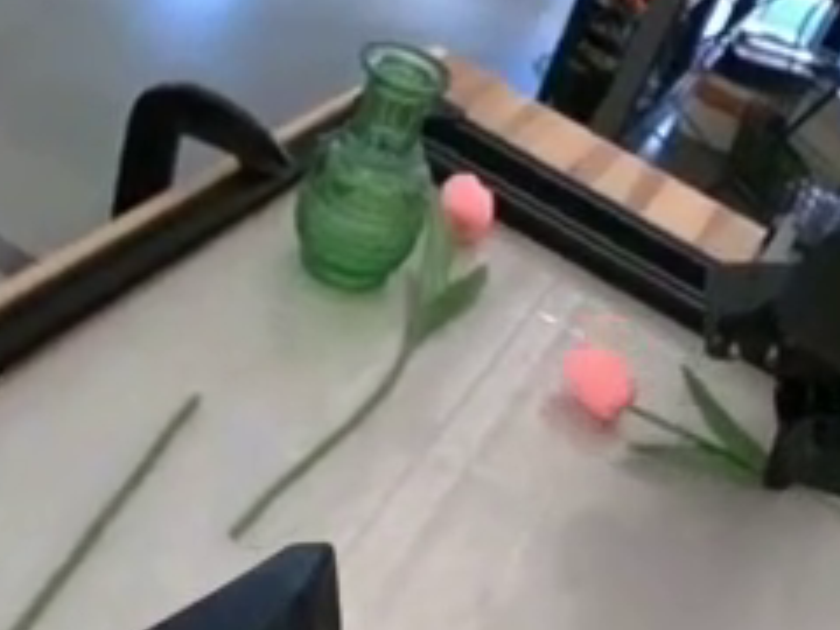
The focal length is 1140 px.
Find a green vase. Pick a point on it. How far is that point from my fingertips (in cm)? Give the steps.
Where the fingertips would meet: at (624, 601), depth ≈ 11.0 cm
Green vase: at (362, 197), depth ≈ 61.1 cm
Ahead = object depth - fingertip depth = 61.1 - 11.0 = 50.1 cm
Right of the fingertips ≈ -9.5 cm
Down from the fingertips ≈ -12.9 cm
Distance = √(ahead² + right² + down²) = √(50.1² + (-9.5)² + (-12.9)²) = 52.6 cm
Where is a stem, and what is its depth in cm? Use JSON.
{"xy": [411, 341], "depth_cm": 64.9}
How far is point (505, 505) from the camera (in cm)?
58.2
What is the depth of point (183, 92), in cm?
67.1
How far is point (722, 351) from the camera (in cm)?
57.9
